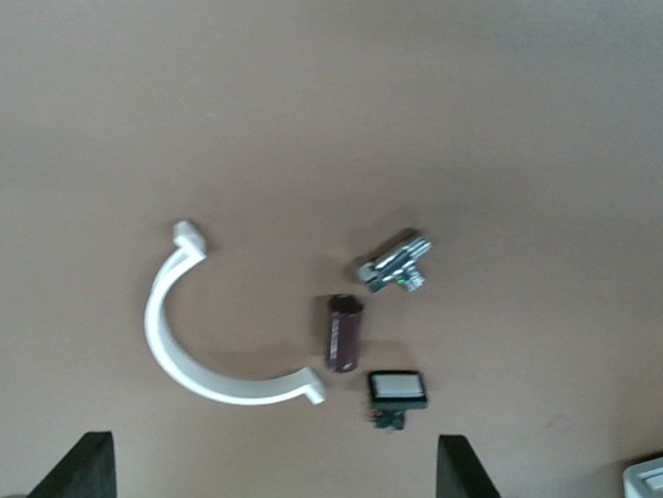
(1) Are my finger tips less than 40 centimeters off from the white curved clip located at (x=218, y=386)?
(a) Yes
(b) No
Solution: (a) Yes
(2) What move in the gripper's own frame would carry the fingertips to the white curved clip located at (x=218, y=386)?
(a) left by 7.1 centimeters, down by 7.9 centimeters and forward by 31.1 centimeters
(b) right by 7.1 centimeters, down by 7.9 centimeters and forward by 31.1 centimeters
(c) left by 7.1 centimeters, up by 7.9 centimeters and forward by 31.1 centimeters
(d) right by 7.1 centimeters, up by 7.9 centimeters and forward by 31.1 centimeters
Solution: (a) left by 7.1 centimeters, down by 7.9 centimeters and forward by 31.1 centimeters
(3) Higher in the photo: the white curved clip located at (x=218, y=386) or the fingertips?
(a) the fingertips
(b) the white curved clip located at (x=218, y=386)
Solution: (b) the white curved clip located at (x=218, y=386)
